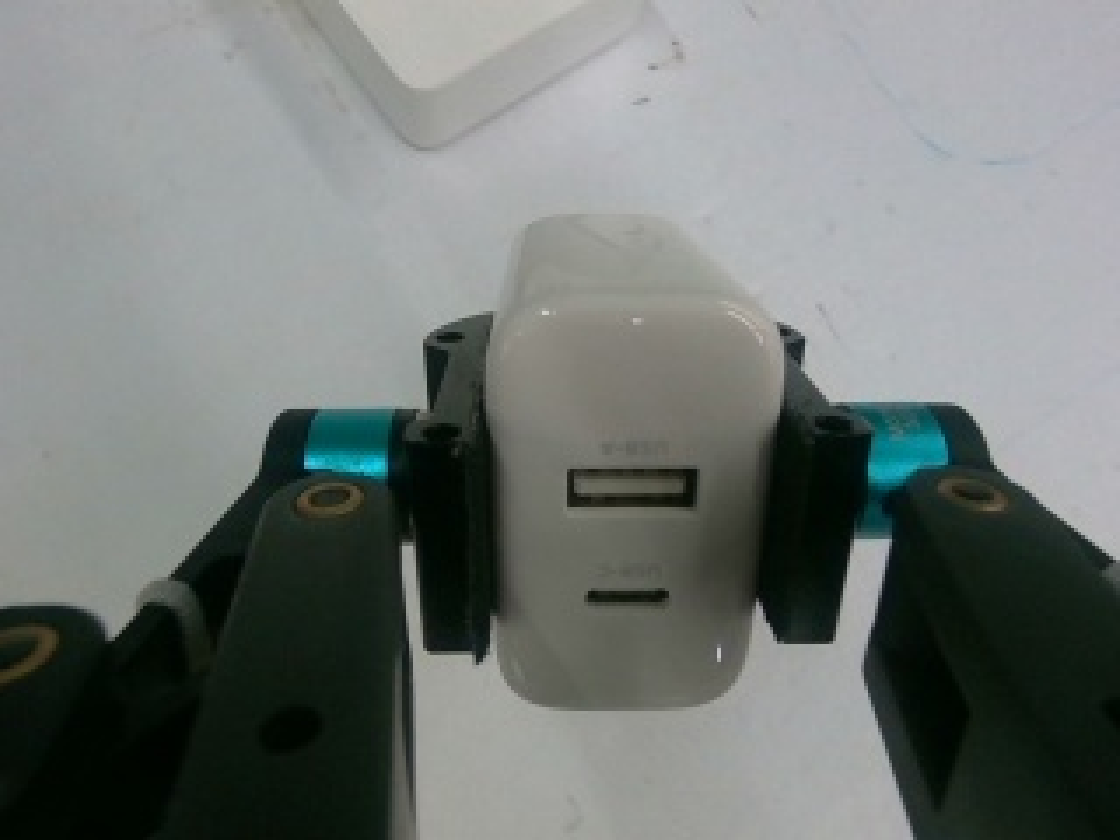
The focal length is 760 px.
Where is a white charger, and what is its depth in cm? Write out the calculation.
Location: (635, 344)
Edges: (494, 453), (766, 474)
Size in the image = √((766 - 494)² + (474 - 453)²) = 273 px
Actual size ≈ 3.2 cm
Depth = focal length · actual size / size in the image = 760 · 3.2 / 273 = 8.9 cm
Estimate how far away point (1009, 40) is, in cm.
25.8
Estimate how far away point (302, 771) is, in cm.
4.7
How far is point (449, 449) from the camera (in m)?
0.081
